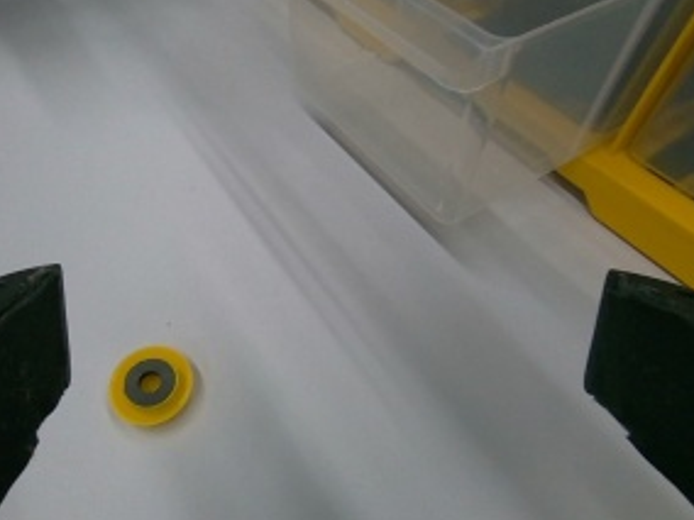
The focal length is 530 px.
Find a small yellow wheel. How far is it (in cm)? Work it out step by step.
Location: (152, 377)
Opposite edges: (111, 386), (191, 386)
Size in pixels = 191 - 111 = 80 px
Actual size ≈ 2.9 cm
Distance = focal length × actual size / size in pixels = 530 × 2.9 / 80 = 19.2 cm
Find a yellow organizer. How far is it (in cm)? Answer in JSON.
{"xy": [656, 198], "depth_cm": 21.1}
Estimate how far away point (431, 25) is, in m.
0.150
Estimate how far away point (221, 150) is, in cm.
27.0
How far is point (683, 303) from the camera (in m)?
0.064
